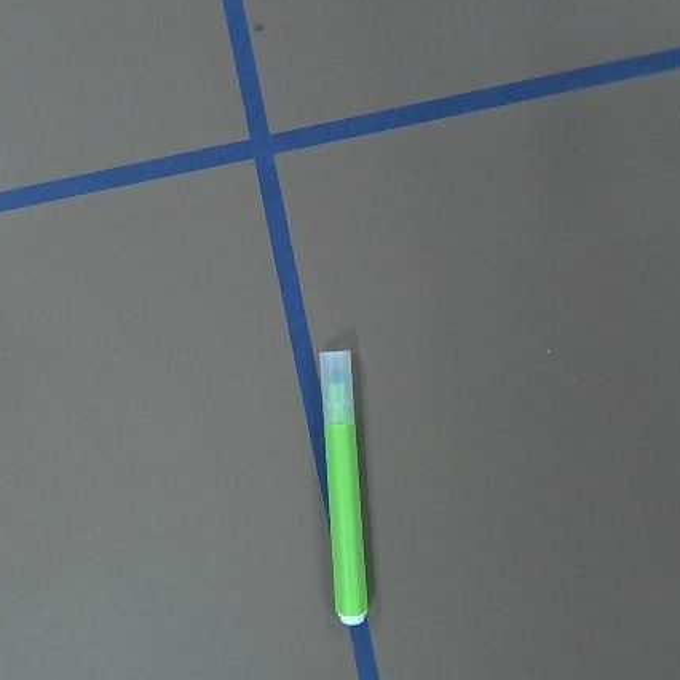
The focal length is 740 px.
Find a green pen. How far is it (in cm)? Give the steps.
Location: (345, 490)
Opposite edges: (335, 352), (353, 625)
Span in the image = sqrt((353 - 335)^2 + (625 - 352)^2) = 274 px
Actual span ≈ 13.4 cm
Distance = focal length * actual span / span in the image = 740 * 13.4 / 274 = 36.2 cm
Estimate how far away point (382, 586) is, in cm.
37.9
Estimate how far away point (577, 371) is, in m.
0.374
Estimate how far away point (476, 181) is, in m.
0.375
